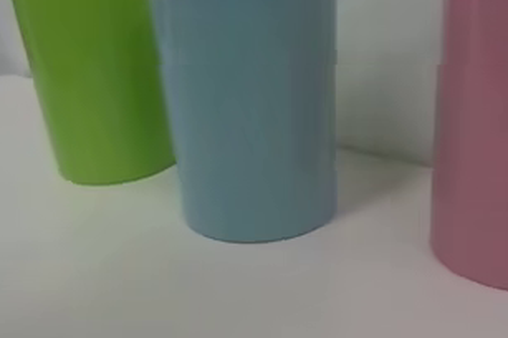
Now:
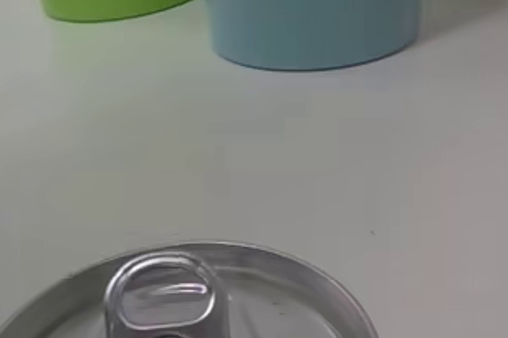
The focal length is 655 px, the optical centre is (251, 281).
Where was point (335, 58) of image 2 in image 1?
[268, 235]
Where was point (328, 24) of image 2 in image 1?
[262, 213]
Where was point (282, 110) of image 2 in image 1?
[227, 276]
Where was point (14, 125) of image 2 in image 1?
[37, 278]
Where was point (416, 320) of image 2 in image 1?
out of view
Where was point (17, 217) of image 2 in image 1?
out of view
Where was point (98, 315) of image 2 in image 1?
out of view
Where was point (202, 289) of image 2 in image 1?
out of view
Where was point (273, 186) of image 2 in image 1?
out of view
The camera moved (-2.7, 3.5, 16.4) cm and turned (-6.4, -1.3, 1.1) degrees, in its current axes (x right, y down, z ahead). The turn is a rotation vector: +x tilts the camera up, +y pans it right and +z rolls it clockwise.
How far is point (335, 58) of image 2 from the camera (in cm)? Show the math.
Match in image 1: (268, 235)
Lens distortion: small
Corrected for the turn = (268, 235) rotated by (6.4, 1.3, -1.1) degrees = (282, 160)
Disparity in y = 160 − 58 = 102 px
Pixels from centre = 160 − 281 = -121 px
Depth = (focal length × move down − pixels from centre × move ahead) / disparity = (655 × 3.5 − (-121) × 16.4) / 102 = (2292.5 − (-1984.4)) / 102 = 4276.9 / 102 = 41.9 cm
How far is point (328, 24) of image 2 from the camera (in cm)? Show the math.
Match in image 1: (262, 213)
Lens distortion: small
Corrected for the turn = (262, 213) rotated by (6.4, 1.3, -1.1) degrees = (275, 137)
Disparity in y = 137 − 24 = 113 px
Pixels from centre = 137 − 281 = -144 px
Depth = (focal length × move down − pixels from centre × move ahead) / disparity = (655 × 3.5 − (-144) × 16.4) / 113 = (2292.5 − (-2361.6)) / 113 = 4654.1 / 113 = 41.2 cm
